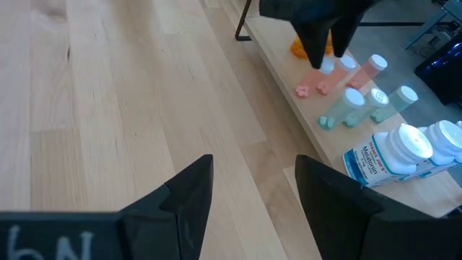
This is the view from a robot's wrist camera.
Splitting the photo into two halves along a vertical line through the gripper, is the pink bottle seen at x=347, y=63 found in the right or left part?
right
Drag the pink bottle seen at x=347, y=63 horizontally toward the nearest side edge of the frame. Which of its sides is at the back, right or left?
left
